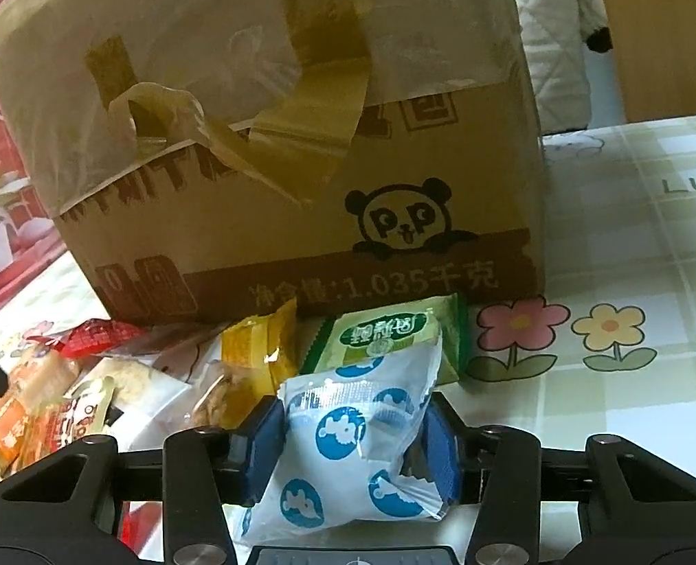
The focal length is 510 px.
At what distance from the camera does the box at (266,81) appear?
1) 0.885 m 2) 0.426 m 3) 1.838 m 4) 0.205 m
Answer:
4
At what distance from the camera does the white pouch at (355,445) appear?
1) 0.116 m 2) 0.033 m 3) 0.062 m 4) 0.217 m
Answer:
1
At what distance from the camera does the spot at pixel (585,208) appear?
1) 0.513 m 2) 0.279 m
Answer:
2
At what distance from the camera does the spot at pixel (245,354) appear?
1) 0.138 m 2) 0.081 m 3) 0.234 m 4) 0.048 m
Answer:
3
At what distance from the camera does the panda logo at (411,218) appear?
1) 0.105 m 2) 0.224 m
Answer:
2
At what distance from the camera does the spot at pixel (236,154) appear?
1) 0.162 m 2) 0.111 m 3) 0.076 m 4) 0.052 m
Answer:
1
